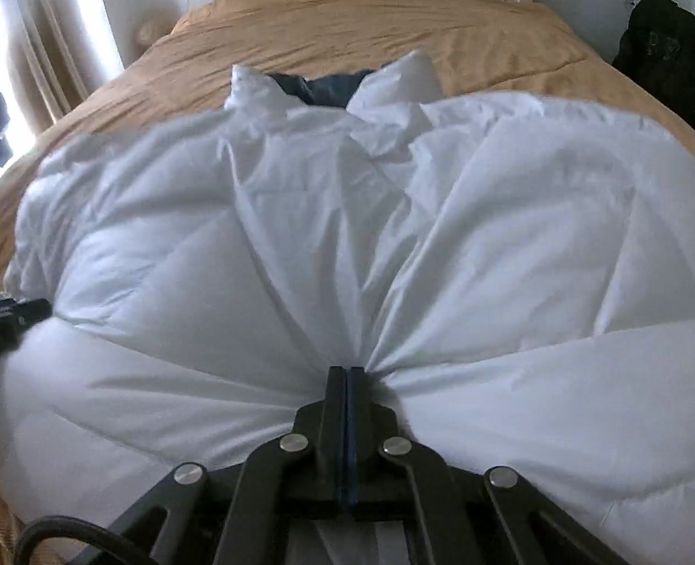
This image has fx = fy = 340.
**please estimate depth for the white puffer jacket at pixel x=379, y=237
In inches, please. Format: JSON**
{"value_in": 5.4}

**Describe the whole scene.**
A white puffer jacket is spread out on a tan, wrinkled cloth surface that looks like a bed, and a black gripper is at its middle, where the fabric creases inward. Another dark device reaches in at the left edge. Behind are a bright, curtained area on the left and a black item on the right.

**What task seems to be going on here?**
Handling or folding a garment

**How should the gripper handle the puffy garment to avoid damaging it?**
Pinch the fabric gently and move it slowly so that it doesn't snag or tear.

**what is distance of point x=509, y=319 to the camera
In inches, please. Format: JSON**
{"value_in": 4.3}

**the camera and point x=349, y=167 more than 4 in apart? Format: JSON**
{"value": true}

